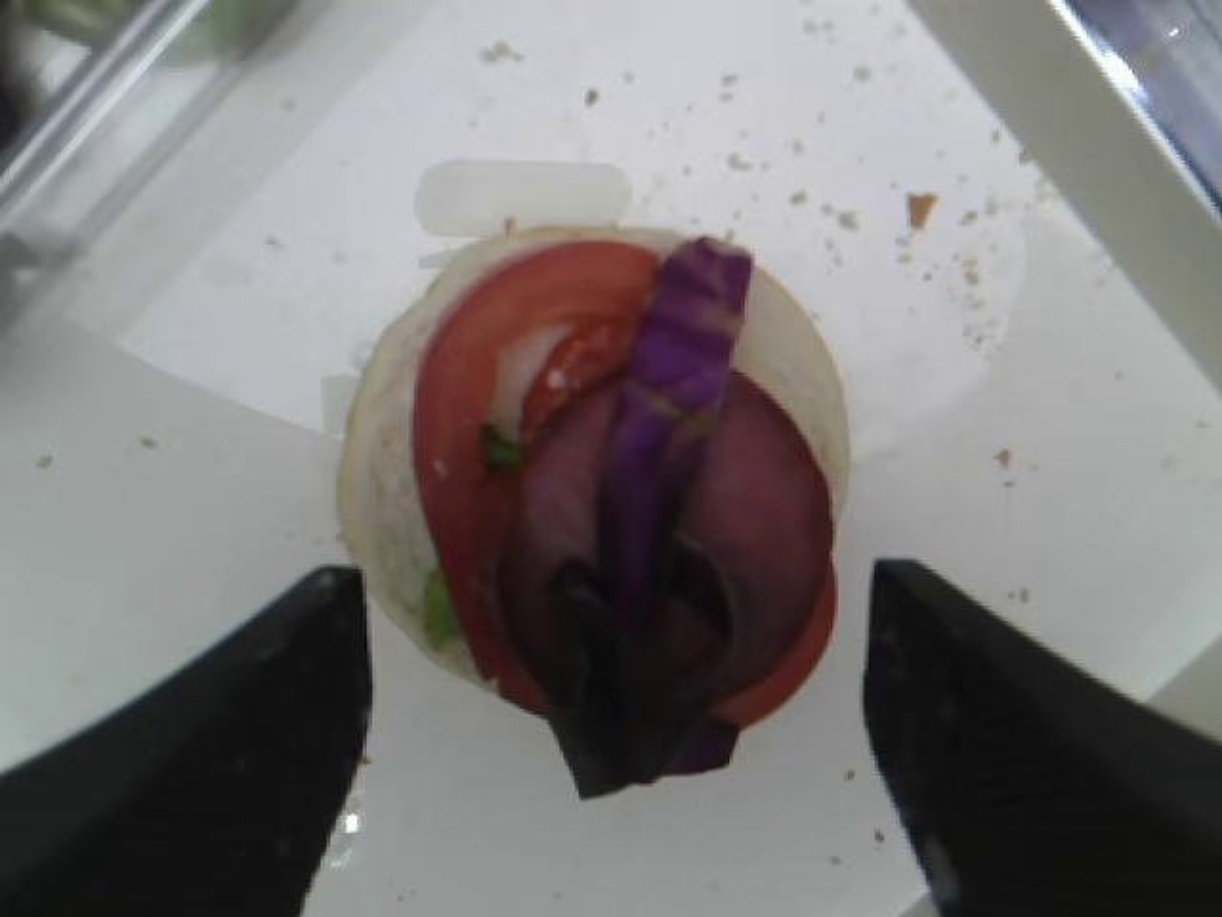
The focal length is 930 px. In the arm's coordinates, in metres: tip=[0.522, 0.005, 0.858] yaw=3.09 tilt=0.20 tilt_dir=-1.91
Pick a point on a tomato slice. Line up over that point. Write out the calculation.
Tomato slice: pixel (592, 354)
Where the gripper would land: (608, 566)
Gap right in the picture: about -0.002 m
Gap up in the picture: about 0.031 m
Picture right, in the arm's axes = (cos(yaw), sin(yaw)) = (cos(3.09), sin(3.09)) = (-0.999, 0.052)
Picture up, in the arm's axes = (-sin(yaw), cos(yaw)) = (-0.052, -0.999)
Move = gap right * picture right + gap up * picture up = -0.002 * (-0.999, 0.052) + 0.031 * (-0.052, -0.999) = (0.000, -0.031) m
Goal = tip + move = (0.522, 0.005) + (0.000, -0.031) = (0.522, -0.026) m
Distance to move = sqrt(0.000^2 + (-0.031)^2) = 0.031 m
Lined up to begin with (within 0.02 m)? 0.031 >= 0.02, so no
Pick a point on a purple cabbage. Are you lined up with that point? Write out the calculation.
Purple cabbage: pixel (652, 616)
Where the gripper would land: (608, 566)
Gap right in the picture: about 0.006 m
Gap up in the picture: about -0.008 m
Picture right, in the arm's axes = (cos(yaw), sin(yaw)) = (cos(3.09), sin(3.09)) = (-0.999, 0.052)
Picture up, in the arm's axes = (-sin(yaw), cos(yaw)) = (-0.052, -0.999)
Move = gap right * picture right + gap up * picture up = 0.006 * (-0.999, 0.052) + (-0.008) * (-0.052, -0.999) = (-0.006, 0.008) m
Goal = tip + move = (0.522, 0.005) + (-0.006, 0.008) = (0.516, 0.013) m
Distance to move = sqrt((-0.006)^2 + 0.008^2) = 0.010 m
Lined up (within 0.02 m)? 0.010 < 0.02, so yes
